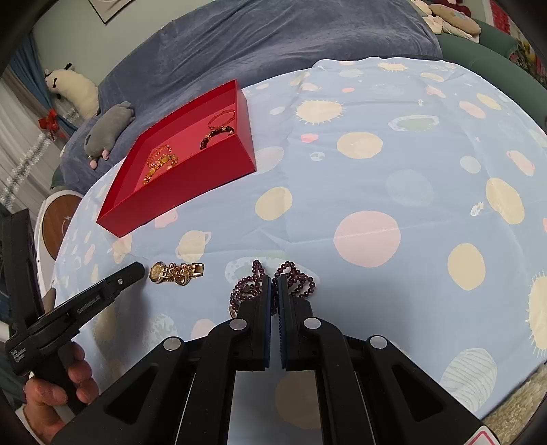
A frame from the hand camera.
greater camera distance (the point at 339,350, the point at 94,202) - The point at 94,202.
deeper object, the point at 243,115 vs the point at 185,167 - The point at 243,115.
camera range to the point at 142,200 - 21.4 centimetres.
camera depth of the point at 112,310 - 19.1 centimetres.
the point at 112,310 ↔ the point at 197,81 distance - 108.0 centimetres.
